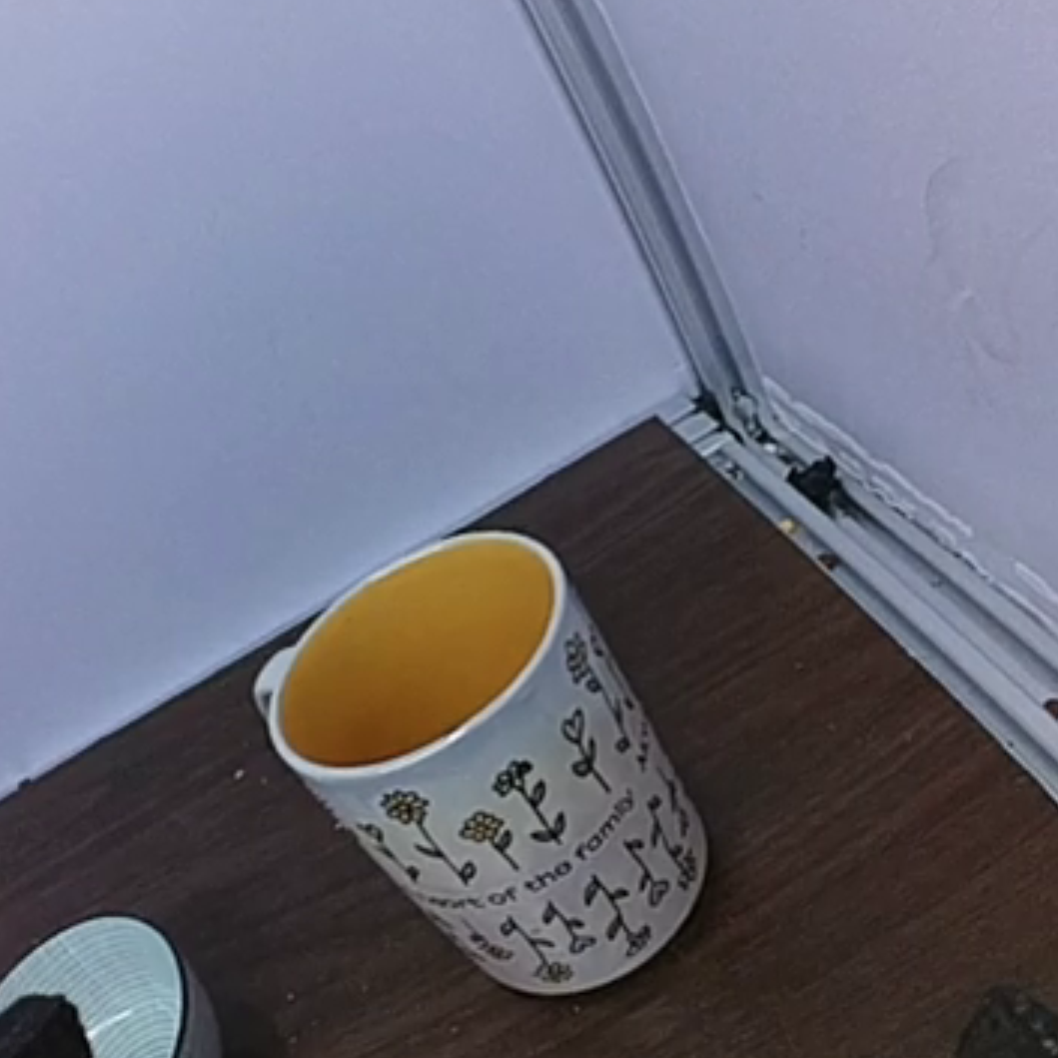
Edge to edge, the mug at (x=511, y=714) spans 7.9 cm.
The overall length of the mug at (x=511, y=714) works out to 13.8 cm.
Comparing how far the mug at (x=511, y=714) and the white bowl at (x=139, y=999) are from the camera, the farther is the white bowl.
